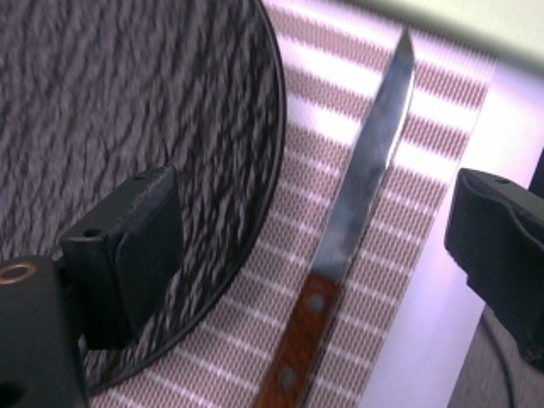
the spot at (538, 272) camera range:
2.9 in
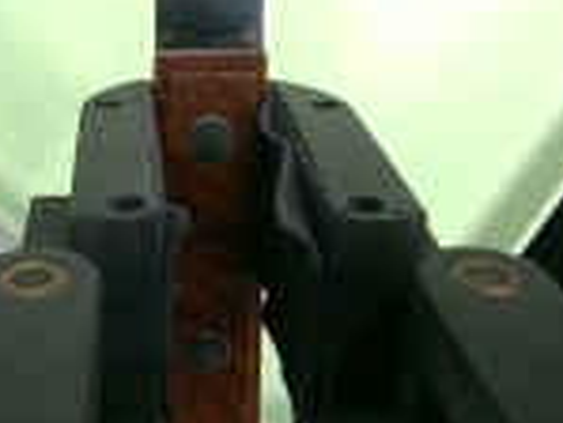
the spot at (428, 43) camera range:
7.9 in
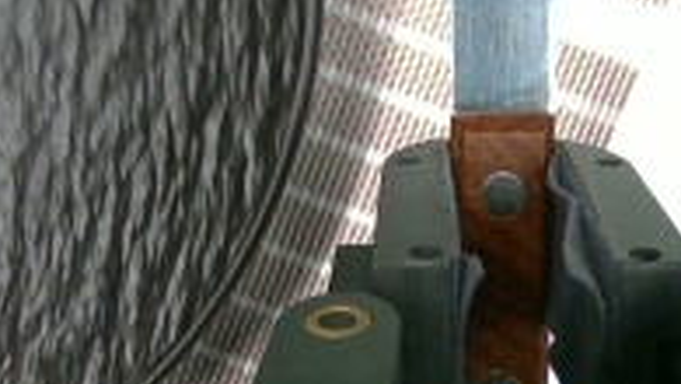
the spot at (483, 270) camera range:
4.0 in
